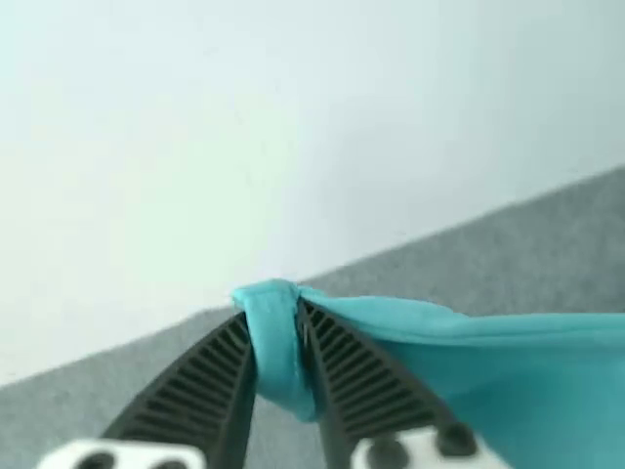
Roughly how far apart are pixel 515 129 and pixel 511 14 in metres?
0.126

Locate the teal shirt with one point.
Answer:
(488, 362)

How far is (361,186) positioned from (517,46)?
216 mm

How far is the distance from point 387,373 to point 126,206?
1.465 ft

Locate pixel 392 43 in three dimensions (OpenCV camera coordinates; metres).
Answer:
(0.079, -0.189, 0.435)

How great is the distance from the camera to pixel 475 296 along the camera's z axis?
512 mm

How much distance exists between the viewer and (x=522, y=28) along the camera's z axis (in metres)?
0.449

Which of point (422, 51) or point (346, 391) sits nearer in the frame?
point (346, 391)

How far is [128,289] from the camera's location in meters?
0.545

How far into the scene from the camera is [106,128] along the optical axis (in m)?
0.418

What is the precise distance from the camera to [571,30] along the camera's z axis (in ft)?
1.481

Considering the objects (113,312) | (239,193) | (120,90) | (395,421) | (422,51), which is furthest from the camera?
(113,312)

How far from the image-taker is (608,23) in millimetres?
450

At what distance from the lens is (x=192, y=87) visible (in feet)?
1.366

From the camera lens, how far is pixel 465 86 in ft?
1.561

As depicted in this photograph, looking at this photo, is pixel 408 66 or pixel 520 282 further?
pixel 520 282

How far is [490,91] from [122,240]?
44.2 centimetres

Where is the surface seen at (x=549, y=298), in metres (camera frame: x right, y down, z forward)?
(0.262, 0.069, 0.488)
